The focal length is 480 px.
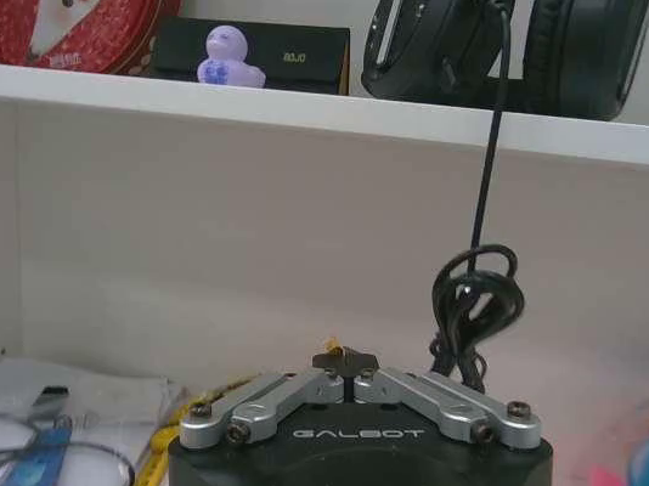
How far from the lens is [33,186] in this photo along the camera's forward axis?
0.561 m

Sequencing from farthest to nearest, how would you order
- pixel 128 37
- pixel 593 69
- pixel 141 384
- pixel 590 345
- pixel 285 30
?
pixel 141 384
pixel 590 345
pixel 128 37
pixel 285 30
pixel 593 69

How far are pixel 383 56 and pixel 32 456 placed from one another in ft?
1.411

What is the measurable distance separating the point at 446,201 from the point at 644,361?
0.252 meters

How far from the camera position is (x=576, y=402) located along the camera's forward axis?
48.8 centimetres

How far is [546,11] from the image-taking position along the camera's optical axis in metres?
0.249

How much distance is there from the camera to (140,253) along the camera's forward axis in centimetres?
54.9

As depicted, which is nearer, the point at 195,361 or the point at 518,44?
the point at 518,44

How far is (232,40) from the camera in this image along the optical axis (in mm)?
308

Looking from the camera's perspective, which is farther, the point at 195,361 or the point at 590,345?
the point at 195,361

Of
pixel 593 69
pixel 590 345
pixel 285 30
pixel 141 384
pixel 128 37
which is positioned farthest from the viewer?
pixel 141 384

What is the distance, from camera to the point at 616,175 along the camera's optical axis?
0.445 m

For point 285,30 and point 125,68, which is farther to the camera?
point 125,68

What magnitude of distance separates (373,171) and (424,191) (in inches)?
2.15

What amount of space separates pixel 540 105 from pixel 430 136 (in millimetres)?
73

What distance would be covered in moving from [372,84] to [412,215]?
216 millimetres

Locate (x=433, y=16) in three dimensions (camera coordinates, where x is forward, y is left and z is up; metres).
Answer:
(0.247, -0.056, 0.117)

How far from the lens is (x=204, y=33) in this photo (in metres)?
0.388

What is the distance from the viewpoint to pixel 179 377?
0.570 metres

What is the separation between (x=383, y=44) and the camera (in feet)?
0.928

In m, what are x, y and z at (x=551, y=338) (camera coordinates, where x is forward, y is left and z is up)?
(0.482, -0.230, -0.097)

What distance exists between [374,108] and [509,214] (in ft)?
0.896

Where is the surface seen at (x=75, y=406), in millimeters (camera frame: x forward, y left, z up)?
(488, 260, -171)
